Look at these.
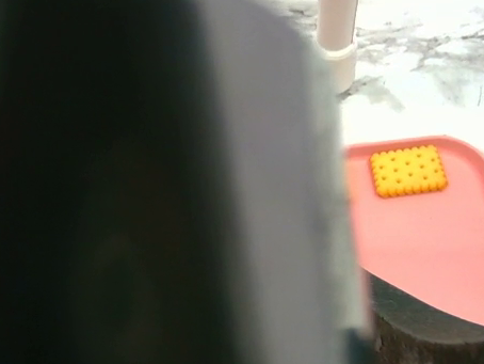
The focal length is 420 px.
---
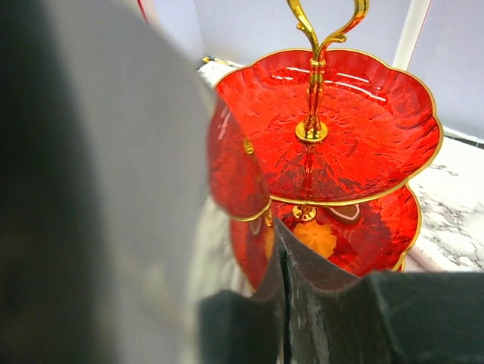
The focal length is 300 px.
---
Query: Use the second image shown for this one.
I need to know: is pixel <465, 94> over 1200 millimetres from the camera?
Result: nope
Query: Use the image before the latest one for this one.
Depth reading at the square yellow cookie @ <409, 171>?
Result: Around 283 millimetres.
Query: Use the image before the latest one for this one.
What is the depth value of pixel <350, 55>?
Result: 294 millimetres.
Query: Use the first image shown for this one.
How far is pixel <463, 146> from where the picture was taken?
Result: Looks like 286 millimetres.
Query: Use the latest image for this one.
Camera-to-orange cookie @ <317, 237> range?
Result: Approximately 277 millimetres.
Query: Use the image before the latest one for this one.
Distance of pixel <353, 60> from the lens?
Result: It's about 301 millimetres away.
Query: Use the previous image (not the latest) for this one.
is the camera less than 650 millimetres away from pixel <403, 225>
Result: yep
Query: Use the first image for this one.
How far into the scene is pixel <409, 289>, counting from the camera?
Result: I'd estimate 254 millimetres.
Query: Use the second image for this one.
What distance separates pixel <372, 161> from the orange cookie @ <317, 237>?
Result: Just about 110 millimetres.
